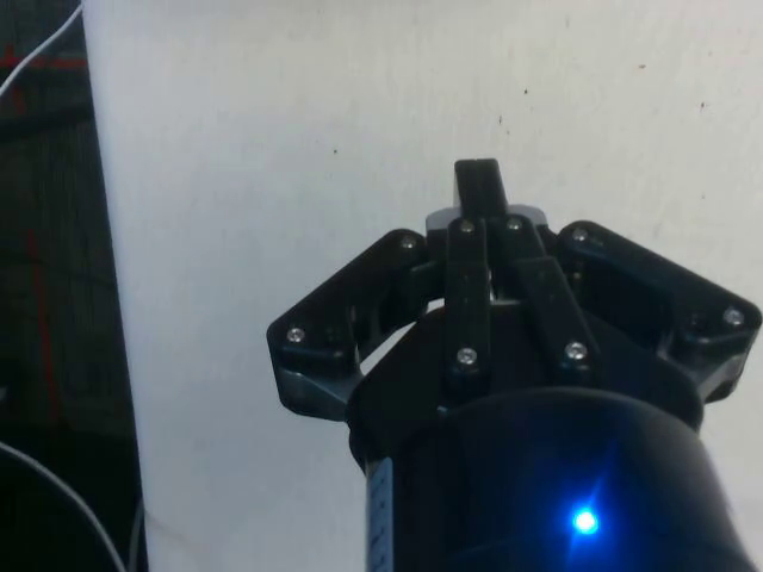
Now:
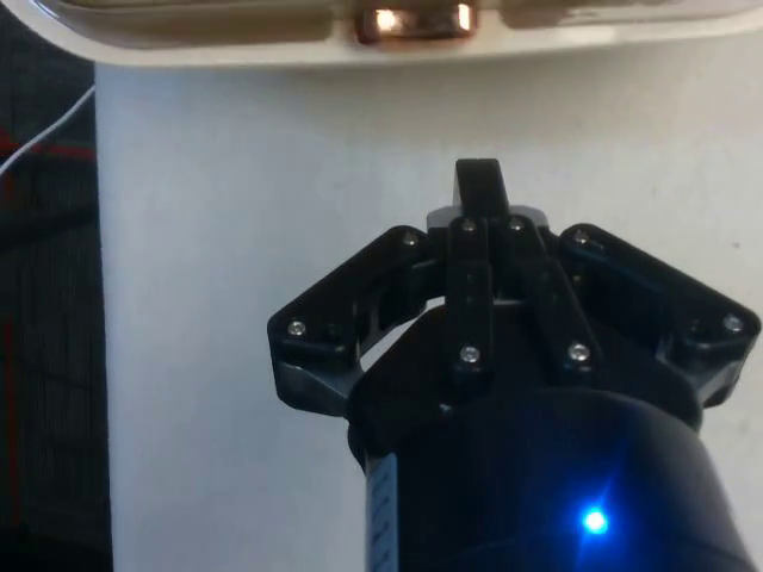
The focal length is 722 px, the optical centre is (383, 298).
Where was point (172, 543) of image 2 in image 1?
[175, 369]
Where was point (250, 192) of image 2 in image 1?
[213, 49]
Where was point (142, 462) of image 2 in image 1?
[143, 299]
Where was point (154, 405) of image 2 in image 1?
[149, 248]
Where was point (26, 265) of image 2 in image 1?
[40, 177]
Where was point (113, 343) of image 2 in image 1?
[109, 195]
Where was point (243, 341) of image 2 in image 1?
[219, 186]
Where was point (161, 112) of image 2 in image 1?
out of view
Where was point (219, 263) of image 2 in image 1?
[192, 117]
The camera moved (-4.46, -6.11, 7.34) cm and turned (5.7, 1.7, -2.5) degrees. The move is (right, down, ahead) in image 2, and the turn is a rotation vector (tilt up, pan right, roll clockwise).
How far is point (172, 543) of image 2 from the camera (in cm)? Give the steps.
Match in image 1: (175, 369)
Lens distortion: small
Corrected for the turn = (175, 369) rotated by (-5.7, -1.7, 2.5) degrees = (144, 434)
Shift in y = 434 - 543 = -109 px
Pixels from centre = 434 - 298 = 136 px
Depth = (focal length * move down - pixels from centre * move ahead) / shift = (722 * (-6.11) - 136 * 7.34) / (-109) = (-4411.42 - 998.24) / (-109) = -5409.66 / (-109) = 49.6 cm
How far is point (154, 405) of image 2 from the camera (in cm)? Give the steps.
Match in image 1: (149, 248)
Lens distortion: small
Corrected for the turn = (149, 248) rotated by (-5.7, -1.7, 2.5) degrees = (127, 309)
Shift in y = 309 - 405 = -96 px
Pixels from centre = 309 - 298 = 11 px
Depth = (focal length * move down - pixels from centre * move ahead) / shift = (722 * (-6.11) - 11 * 7.34) / (-96) = (-4411.42 - 80.74) / (-96) = -4492.16 / (-96) = 46.8 cm
